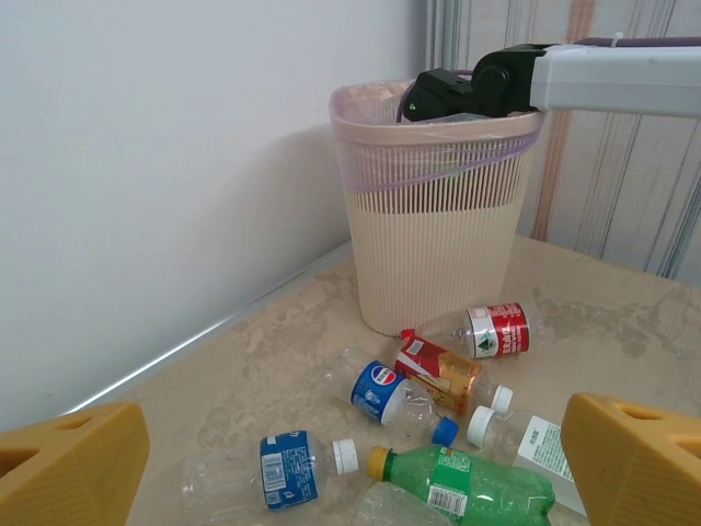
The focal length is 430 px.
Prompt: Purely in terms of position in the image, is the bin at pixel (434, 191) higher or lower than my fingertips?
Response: Higher

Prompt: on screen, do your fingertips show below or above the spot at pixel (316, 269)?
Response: Below

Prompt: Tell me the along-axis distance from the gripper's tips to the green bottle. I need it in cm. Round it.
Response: 16 cm

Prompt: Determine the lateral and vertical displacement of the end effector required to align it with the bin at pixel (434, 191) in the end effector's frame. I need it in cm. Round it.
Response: Right 9 cm; down 6 cm

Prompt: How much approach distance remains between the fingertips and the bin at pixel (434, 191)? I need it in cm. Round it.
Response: 38 cm

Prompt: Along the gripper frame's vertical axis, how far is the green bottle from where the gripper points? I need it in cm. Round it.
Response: Down 26 cm

